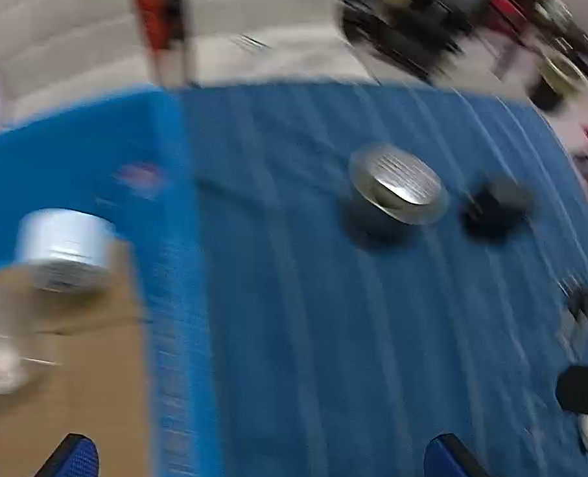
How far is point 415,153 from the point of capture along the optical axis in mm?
387

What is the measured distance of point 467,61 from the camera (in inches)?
68.21

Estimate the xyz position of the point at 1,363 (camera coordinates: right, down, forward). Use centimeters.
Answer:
(-23.4, 8.9, 24.5)

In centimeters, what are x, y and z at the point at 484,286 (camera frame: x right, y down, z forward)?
(17.1, 3.6, 32.6)

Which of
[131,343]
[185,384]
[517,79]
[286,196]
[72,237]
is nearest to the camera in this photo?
[185,384]

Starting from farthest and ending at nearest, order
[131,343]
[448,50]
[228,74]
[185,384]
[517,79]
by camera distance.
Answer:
[517,79] > [448,50] > [228,74] > [131,343] > [185,384]

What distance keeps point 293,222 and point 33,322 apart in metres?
0.235

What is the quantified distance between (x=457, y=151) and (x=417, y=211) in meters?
0.141

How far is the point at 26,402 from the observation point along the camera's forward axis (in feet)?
0.801

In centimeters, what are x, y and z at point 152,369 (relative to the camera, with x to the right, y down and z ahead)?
(-10.3, 9.4, 26.5)

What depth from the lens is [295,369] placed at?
27.9 centimetres

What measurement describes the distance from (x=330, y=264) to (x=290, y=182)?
0.085 metres

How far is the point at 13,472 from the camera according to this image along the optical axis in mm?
214

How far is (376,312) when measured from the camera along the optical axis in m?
0.306

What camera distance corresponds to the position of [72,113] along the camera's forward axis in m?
0.243

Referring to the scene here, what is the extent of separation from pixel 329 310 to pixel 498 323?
6.06 inches

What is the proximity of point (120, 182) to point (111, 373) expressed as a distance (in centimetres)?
14.7

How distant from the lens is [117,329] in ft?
0.913

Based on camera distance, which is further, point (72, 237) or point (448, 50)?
point (448, 50)

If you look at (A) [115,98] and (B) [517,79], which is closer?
(A) [115,98]

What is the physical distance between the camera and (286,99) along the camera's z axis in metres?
0.404

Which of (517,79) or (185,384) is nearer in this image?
(185,384)

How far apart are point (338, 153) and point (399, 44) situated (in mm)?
1435
